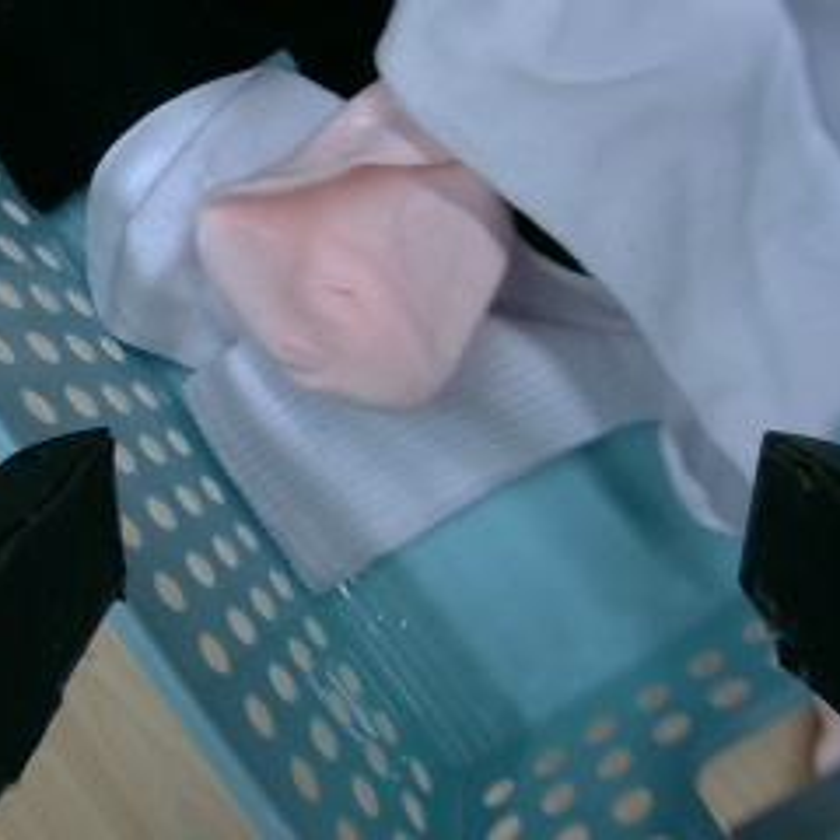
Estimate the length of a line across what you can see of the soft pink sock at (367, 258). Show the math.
Real size ≈ 6.0 cm
Edges: (278, 169), (463, 355)
Size in the image = sqrt((463 - 278)^2 + (355 - 169)^2) = 262 px
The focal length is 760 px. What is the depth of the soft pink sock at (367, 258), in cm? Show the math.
Distance from the camera = focal length * real size / size in the image = 760 * 6.0 / 262 = 17.4 cm
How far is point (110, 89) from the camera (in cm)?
20.7
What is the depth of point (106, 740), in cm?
22.8
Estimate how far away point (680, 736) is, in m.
0.166
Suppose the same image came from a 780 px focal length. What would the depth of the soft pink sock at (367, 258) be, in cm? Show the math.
Distance from the camera = focal length * real size / size in the image = 780 * 6.0 / 262 = 17.9 cm
